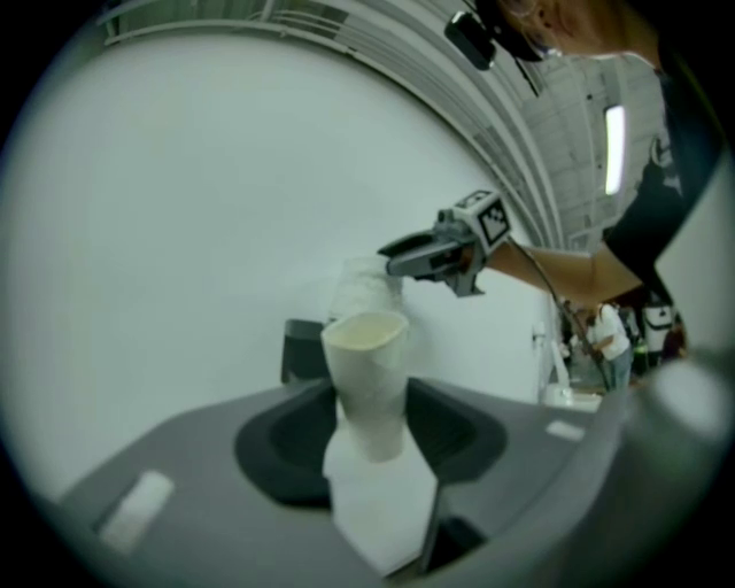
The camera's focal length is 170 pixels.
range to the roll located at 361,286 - 22.3cm
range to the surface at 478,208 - 18.6cm
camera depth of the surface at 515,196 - 128.0cm
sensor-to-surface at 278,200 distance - 26.7cm
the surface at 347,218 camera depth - 33.6cm
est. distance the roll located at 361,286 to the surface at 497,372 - 77.2cm
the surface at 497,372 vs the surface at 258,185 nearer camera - the surface at 258,185
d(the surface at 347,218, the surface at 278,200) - 13.7cm
